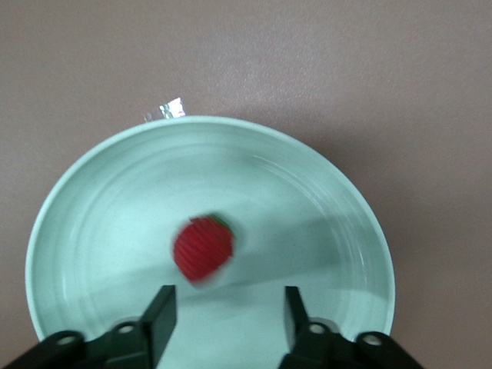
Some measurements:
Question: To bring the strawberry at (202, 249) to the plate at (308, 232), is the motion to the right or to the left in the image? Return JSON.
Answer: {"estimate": "right"}

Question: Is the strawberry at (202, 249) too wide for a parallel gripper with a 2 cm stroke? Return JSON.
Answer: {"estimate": true}

